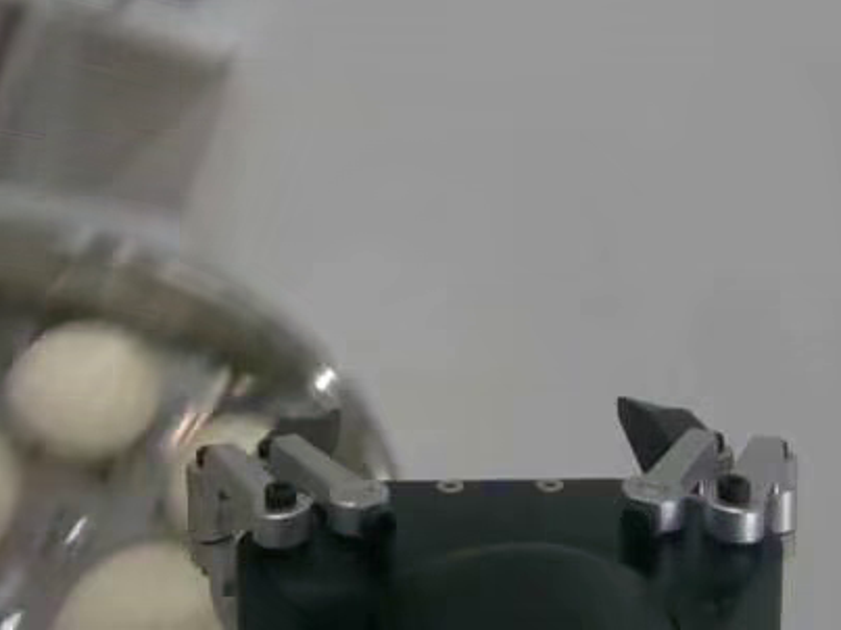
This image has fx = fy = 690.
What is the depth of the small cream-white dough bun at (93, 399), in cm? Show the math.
Real span ~ 7.4 cm
Edge pixels: (35, 341), (134, 440)
Span in pixels = sqrt((134 - 35)**2 + (440 - 341)**2) = 140 px
Distance from the camera = focal length * real span / span in pixels = 690 * 7.4 / 140 = 36.5 cm
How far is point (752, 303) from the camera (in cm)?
44.4
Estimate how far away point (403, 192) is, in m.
0.66
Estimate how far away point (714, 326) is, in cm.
45.8
